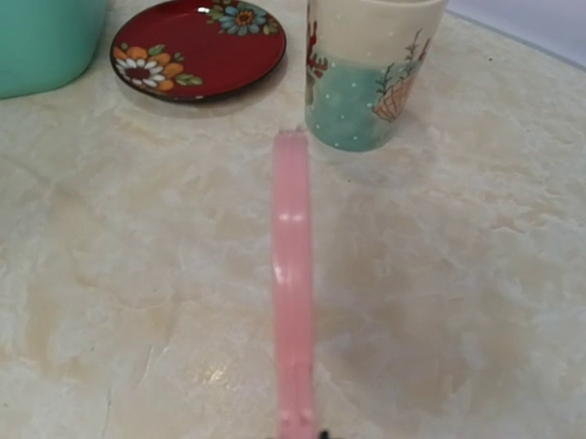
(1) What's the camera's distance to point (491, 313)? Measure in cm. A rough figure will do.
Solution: about 29 centimeters
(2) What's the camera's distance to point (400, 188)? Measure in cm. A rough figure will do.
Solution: about 34 centimeters
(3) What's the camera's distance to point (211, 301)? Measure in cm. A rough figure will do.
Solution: about 29 centimeters
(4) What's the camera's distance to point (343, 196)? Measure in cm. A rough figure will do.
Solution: about 34 centimeters
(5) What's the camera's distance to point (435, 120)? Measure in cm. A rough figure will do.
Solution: about 39 centimeters
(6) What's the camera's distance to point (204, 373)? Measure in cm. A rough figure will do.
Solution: about 26 centimeters
